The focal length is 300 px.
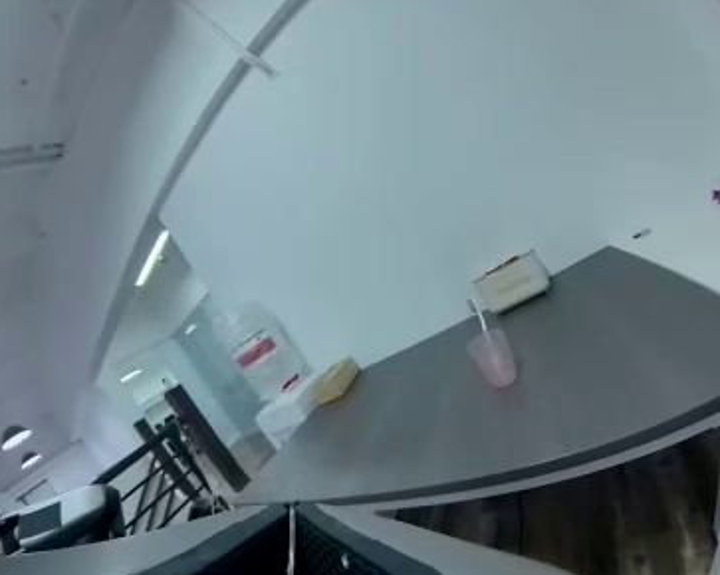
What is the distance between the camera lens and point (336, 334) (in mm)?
1234

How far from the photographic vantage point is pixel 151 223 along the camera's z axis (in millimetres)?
1467

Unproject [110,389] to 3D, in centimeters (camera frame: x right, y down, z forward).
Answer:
(-336.2, 126.6, 297.3)

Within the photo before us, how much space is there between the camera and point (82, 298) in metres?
1.925

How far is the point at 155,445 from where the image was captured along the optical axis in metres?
1.850

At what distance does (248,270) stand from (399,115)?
33.84 inches

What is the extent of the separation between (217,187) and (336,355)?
36.58 inches

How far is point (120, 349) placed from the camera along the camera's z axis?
3.334 meters

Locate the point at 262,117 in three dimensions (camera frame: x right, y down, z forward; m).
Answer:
(-0.349, -0.690, 1.119)

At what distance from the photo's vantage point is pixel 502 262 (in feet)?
3.211

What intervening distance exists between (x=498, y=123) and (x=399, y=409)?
34.51 inches

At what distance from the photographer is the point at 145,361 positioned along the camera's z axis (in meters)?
3.536

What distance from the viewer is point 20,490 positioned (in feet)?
7.540

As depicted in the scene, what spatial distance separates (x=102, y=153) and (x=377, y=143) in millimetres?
1699

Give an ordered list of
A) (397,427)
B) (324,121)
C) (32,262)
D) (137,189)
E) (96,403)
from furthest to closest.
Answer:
(96,403)
(32,262)
(137,189)
(324,121)
(397,427)

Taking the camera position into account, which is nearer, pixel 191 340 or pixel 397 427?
pixel 397 427

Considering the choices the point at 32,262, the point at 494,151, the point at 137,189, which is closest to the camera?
the point at 494,151

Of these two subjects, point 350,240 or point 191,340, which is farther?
point 191,340

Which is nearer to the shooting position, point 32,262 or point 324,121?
point 324,121

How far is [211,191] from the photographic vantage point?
1.276m

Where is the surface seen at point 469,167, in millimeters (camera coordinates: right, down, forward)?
(344, -376, 951)

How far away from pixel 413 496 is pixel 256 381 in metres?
0.883

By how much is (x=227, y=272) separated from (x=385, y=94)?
99.2 cm
